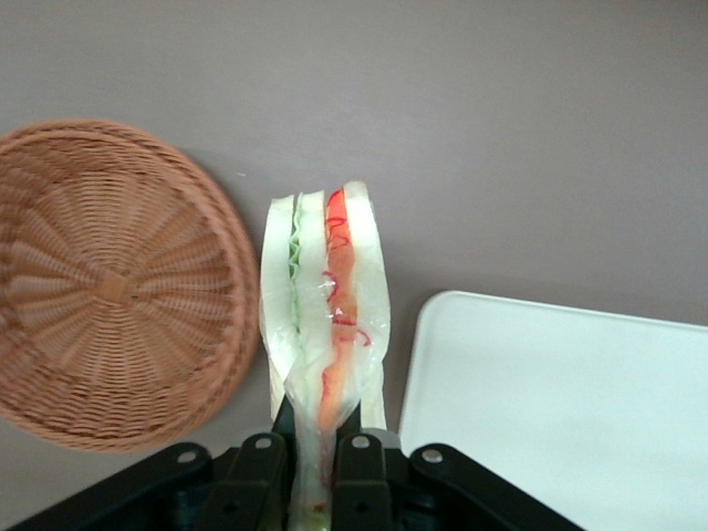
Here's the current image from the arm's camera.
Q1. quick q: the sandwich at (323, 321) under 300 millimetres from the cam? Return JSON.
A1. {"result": true}

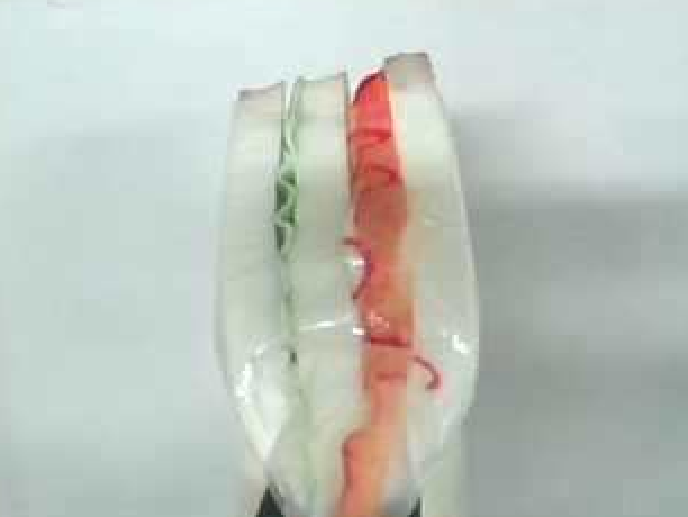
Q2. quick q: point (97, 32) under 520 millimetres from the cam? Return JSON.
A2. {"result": true}

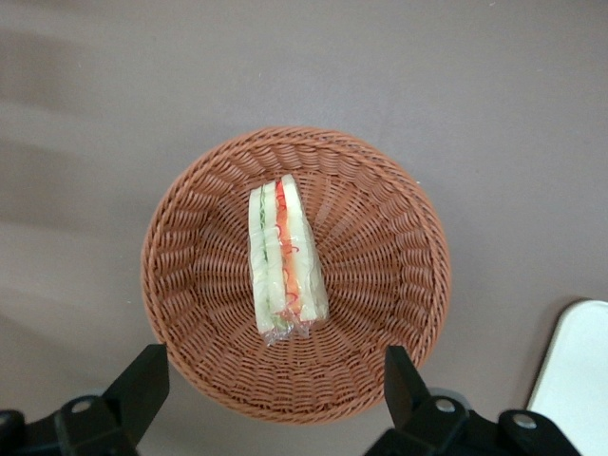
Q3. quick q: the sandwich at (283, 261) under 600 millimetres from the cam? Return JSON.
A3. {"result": true}

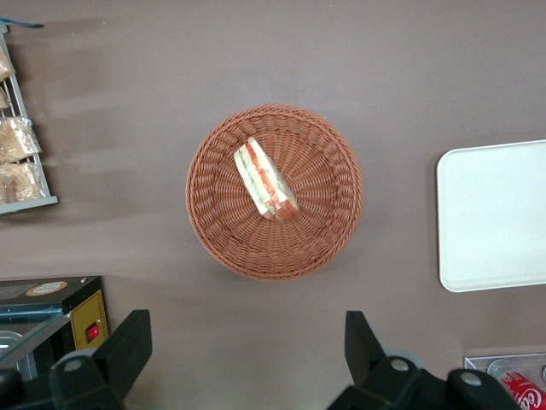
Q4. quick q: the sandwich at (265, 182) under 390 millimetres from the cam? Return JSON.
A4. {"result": false}

